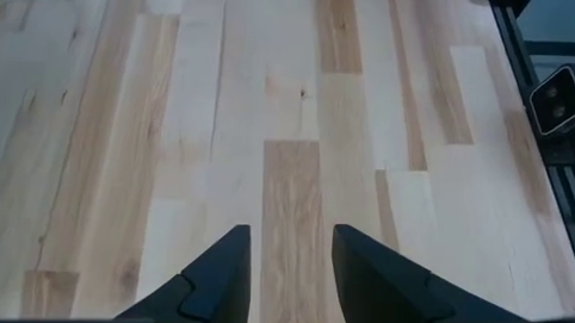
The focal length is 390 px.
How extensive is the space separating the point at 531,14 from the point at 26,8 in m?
1.506

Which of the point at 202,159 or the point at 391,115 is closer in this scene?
the point at 202,159

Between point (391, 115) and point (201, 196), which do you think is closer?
point (201, 196)

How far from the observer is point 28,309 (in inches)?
9.87

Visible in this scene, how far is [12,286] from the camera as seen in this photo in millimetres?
257

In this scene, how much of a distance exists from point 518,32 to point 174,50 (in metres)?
0.342

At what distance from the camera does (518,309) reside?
27.6 centimetres

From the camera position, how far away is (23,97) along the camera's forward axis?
0.333 meters

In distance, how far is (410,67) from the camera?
0.376m

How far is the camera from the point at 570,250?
30.0 centimetres

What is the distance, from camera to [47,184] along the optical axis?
0.295 m

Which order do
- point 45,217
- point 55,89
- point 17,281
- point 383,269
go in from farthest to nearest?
1. point 55,89
2. point 45,217
3. point 17,281
4. point 383,269

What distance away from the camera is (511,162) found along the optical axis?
33.3 centimetres

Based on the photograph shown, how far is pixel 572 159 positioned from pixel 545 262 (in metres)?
0.089

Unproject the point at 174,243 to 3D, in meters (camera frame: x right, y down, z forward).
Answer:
(-0.084, 0.061, 0.281)

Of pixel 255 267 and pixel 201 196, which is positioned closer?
pixel 255 267

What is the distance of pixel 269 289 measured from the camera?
27.0 cm

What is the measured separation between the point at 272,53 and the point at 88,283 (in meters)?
0.255

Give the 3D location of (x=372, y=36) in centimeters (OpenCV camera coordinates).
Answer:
(8.3, -12.3, 39.2)

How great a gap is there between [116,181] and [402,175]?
231mm

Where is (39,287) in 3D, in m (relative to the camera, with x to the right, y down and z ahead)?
(-0.177, 0.090, 0.258)

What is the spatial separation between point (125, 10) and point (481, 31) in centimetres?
36.0

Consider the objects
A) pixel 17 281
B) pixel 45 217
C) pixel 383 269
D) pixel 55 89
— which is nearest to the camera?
pixel 383 269
